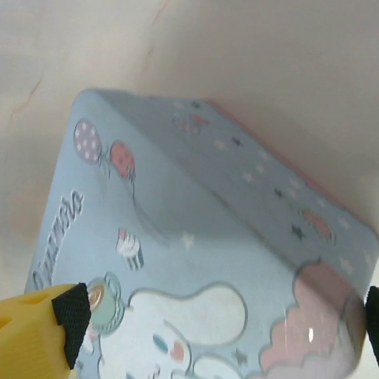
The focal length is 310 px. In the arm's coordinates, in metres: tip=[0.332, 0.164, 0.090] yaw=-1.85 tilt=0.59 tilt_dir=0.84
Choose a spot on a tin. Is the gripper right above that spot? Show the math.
Tin: pixel (192, 260)
Where the gripper would land: (227, 300)
Error right in the picture ≈ -0.013 m
Error up in the picture ≈ 0.010 m
Picture right, in the arm's axes = (cos(yaw), sin(yaw)) = (cos(-1.85), sin(-1.85)) = (-0.276, -0.961)
Picture up, in the arm's axes = (-sin(yaw), cos(yaw)) = (0.961, -0.276)
Move = error right * picture right + error up * picture up = -0.013 * (-0.276, -0.961) + 0.010 * (0.961, -0.276) = (0.013, 0.010) m
Target = tip + move = (0.332, 0.164) + (0.013, 0.010) = (0.345, 0.174) m
Distance to move = sqrt(0.013^2 + 0.010^2) = 0.016 m
Lined up (within 0.02 m)? 0.016 < 0.02, so yes
